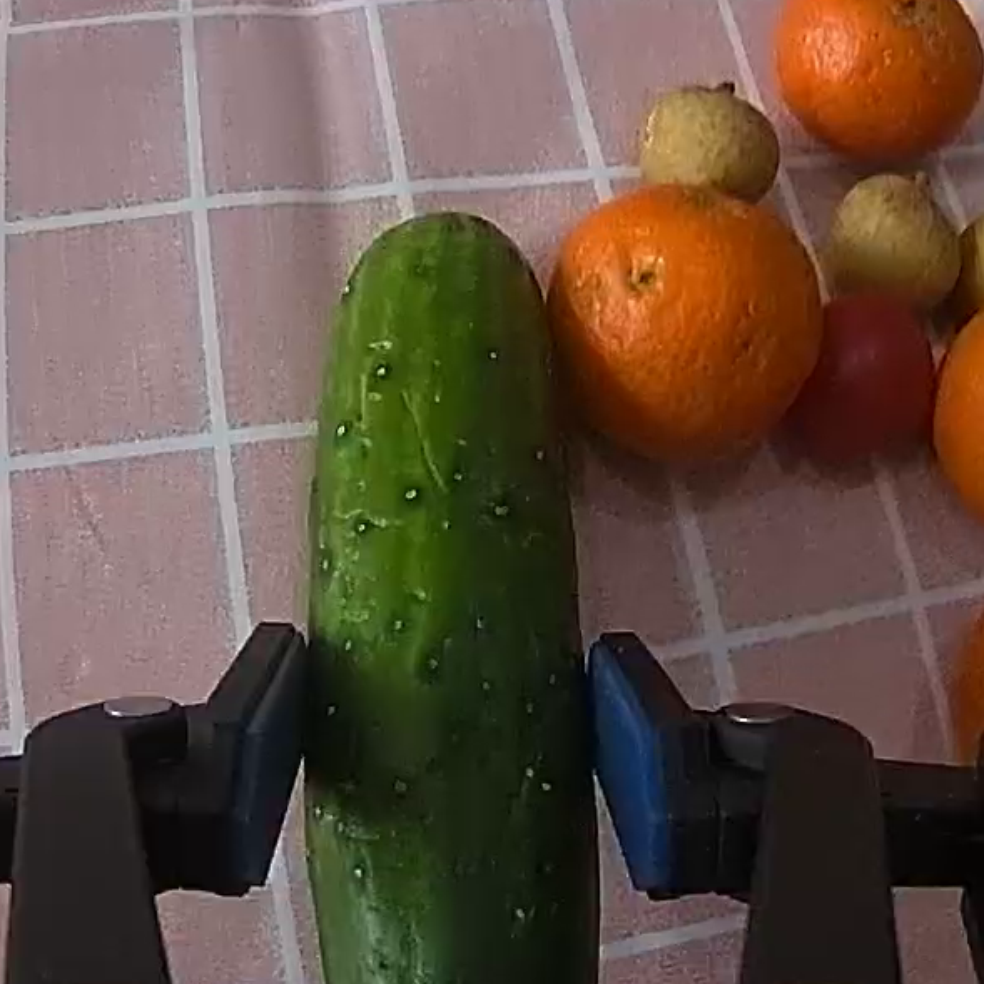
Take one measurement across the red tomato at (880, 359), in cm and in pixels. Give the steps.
Actual size ≈ 3.0 cm
Opposite edges: (843, 464), (900, 303)
Size in the image = sqrt((900 - 843)^2 + (464 - 303)^2) = 171 px
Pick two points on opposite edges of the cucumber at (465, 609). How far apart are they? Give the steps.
Actual size ≈ 3.3 cm
Opposite edges: (309, 617), (576, 604)
Size in the image = sqrt((576 - 309)^2 + (617 - 604)^2) = 267 px
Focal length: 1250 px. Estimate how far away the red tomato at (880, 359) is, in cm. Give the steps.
Depth = focal length * actual size / size in the image = 1250 * 3.0 / 171 = 21.9 cm
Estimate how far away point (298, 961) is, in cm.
17.6
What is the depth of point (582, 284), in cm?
19.3
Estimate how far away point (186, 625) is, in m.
0.197
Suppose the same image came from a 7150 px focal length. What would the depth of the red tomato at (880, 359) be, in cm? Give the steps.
Depth = focal length * actual size / size in the image = 7150 * 3.0 / 171 = 125.4 cm
